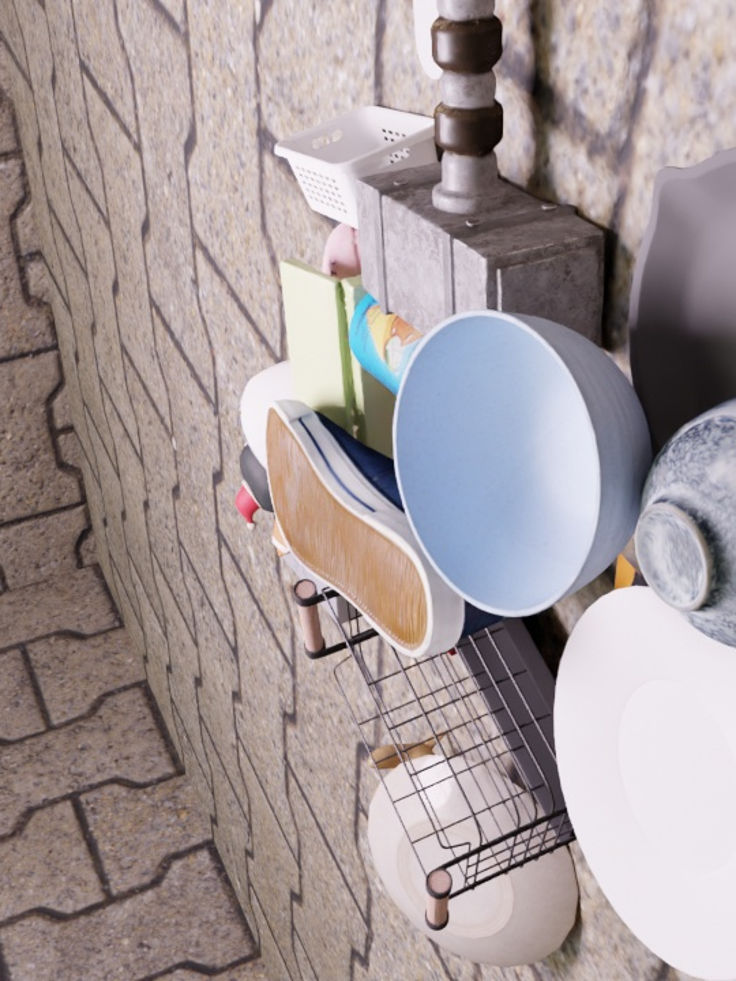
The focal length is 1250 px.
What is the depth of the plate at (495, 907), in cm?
99.3
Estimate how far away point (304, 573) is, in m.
1.159
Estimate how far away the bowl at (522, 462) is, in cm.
62.2
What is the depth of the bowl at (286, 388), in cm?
105.7
